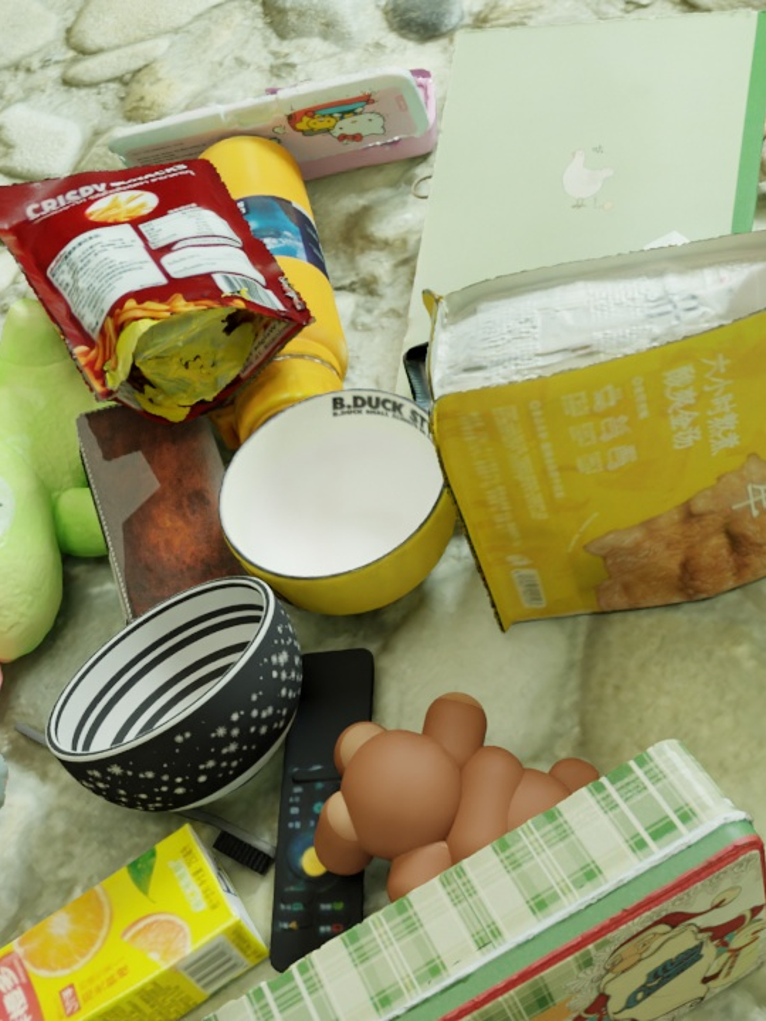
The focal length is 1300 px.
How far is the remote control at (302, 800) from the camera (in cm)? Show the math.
Edge pixels: (333, 650), (314, 949)
Physical span across the view ≈ 13.5 cm
Apparent span = sqrt((333 - 314)^2 + (949 - 650)^2) = 300 px
Distance from the camera = focal length * physical span / apparent span = 1300 * 13.5 / 300 = 58.5 cm
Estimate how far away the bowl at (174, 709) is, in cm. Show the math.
Edge pixels: (75, 780), (280, 601)
Physical span across the view ≈ 12.4 cm
Apparent span = sqrt((280 - 75)^2 + (780 - 601)^2) = 272 px
Distance from the camera = focal length * physical span / apparent span = 1300 * 12.4 / 272 = 59.3 cm
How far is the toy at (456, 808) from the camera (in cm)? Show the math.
Edge pixels: (314, 853), (599, 773)
Physical span across the view ≈ 12.3 cm
Apparent span = sqrt((599 - 314)^2 + (853 - 773)^2) = 296 px
Distance from the camera = focal length * physical span / apparent span = 1300 * 12.3 / 296 = 54.0 cm
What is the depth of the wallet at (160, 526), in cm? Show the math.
Edge pixels: (111, 406), (164, 601)
Physical span across the view ≈ 10.4 cm
Apparent span = sqrt((164 - 111)^2 + (601 - 406)^2) = 202 px
Distance from the camera = focal length * physical span / apparent span = 1300 * 10.4 / 202 = 66.9 cm
